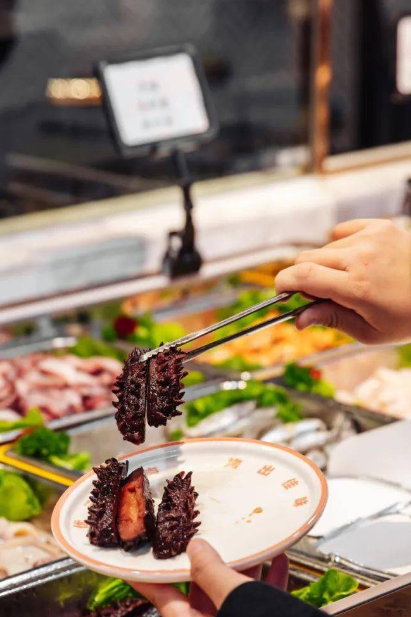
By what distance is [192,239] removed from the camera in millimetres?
4132

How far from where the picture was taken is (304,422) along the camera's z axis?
335 centimetres

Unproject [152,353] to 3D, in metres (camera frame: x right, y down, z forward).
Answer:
(-0.08, 0.07, 2.04)

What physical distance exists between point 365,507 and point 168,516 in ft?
3.56

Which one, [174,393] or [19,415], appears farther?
[19,415]

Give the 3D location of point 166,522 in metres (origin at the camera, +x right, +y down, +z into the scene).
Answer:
(-0.06, 0.31, 1.81)

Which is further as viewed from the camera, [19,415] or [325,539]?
[19,415]

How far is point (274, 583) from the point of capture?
196 cm

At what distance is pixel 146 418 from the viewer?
2.06 meters

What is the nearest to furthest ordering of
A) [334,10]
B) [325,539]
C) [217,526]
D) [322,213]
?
[217,526]
[325,539]
[322,213]
[334,10]

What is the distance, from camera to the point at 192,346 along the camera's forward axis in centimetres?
375

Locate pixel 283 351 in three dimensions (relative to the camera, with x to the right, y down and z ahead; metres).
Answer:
(0.24, 0.14, 3.95)

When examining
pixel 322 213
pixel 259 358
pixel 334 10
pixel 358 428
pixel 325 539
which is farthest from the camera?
pixel 334 10

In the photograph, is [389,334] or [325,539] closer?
[389,334]

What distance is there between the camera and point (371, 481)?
9.72ft

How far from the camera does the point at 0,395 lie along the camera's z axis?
3.49 meters

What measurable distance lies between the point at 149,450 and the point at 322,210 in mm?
3078

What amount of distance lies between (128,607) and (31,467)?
0.68m

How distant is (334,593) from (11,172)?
301cm

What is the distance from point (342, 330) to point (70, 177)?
300 cm

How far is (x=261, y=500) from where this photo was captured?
1.94 m

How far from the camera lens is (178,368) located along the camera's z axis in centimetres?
198

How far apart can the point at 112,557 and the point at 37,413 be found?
4.82ft
